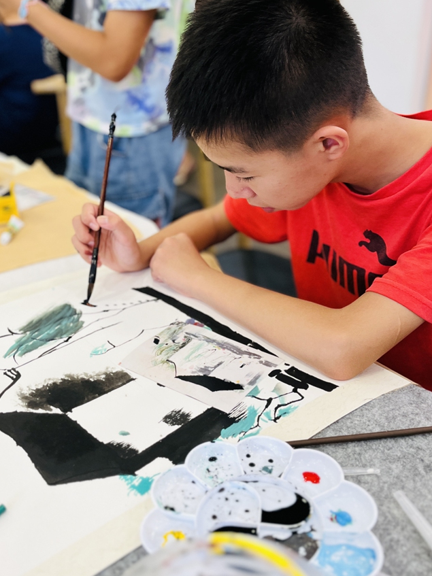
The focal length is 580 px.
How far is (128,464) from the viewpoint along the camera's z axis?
0.54 metres

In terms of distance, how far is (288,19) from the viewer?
0.65 metres

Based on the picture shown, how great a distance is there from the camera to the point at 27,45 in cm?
245

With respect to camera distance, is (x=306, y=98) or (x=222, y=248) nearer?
(x=306, y=98)

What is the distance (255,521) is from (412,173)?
1.64 ft

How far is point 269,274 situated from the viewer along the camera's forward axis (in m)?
1.89

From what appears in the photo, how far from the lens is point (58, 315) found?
78 centimetres

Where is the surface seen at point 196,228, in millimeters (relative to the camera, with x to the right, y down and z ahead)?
(-36, -107, 1036)

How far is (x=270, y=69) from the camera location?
64 cm

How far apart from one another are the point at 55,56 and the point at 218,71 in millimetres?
980

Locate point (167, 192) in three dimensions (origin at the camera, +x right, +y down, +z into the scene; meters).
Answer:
(-0.12, -0.23, 1.37)

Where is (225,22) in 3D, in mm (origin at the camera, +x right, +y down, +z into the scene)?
(10, -297, 653)

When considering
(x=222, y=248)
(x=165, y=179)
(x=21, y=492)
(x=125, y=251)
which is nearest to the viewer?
(x=21, y=492)

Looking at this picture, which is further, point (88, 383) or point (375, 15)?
point (375, 15)

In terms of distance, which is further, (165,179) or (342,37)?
(165,179)

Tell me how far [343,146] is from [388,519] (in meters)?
0.43

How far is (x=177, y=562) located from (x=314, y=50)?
547 mm

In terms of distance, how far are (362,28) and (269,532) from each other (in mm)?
2837

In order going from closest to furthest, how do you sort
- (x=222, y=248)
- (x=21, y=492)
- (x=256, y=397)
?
(x=21, y=492)
(x=256, y=397)
(x=222, y=248)

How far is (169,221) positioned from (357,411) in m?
1.01

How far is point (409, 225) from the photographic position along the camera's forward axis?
2.57 feet

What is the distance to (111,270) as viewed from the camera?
0.92m

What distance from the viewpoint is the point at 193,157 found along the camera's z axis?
10.9 feet
